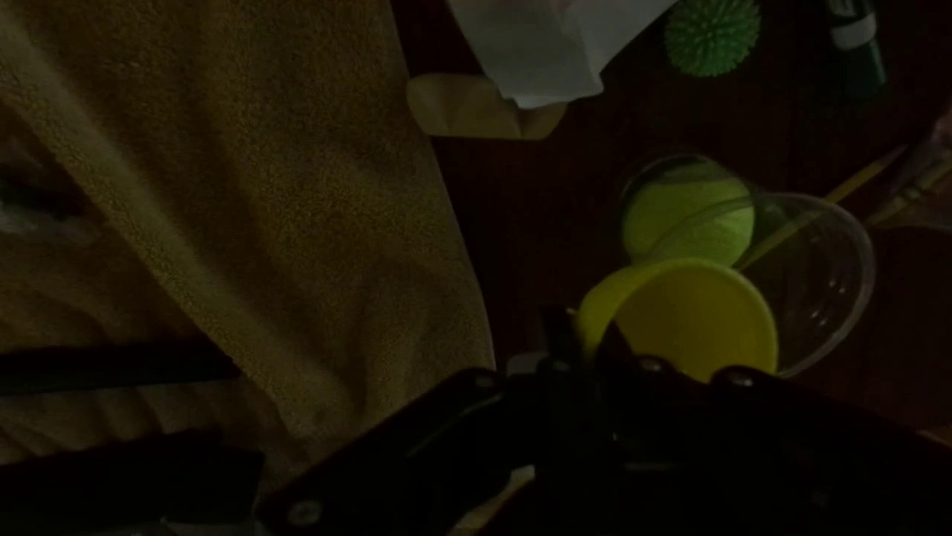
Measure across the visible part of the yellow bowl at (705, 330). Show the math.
Real span ≈ 6.1 cm
Edges: (587, 295), (776, 336)
Span in pixels = √((776 - 587)² + (336 - 295)²) = 193 px
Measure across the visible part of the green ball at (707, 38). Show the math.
Real span ≈ 3.8 cm
Edges: (665, 38), (757, 38)
Span in pixels = 757 - 665 = 92 px
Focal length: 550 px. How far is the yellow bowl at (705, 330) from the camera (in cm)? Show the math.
Distance from the camera = focal length · real span / span in pixels = 550 · 6.1 / 193 = 17.4 cm
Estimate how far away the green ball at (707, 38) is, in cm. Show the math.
Distance from the camera = focal length · real span / span in pixels = 550 · 3.8 / 92 = 22.7 cm
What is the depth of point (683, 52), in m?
0.234
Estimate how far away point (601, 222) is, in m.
0.307
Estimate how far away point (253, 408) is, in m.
0.369
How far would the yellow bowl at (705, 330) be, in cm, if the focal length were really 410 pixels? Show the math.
Distance from the camera = focal length · real span / span in pixels = 410 · 6.1 / 193 = 13.0 cm
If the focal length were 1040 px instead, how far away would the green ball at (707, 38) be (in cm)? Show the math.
Distance from the camera = focal length · real span / span in pixels = 1040 · 3.8 / 92 = 43.0 cm
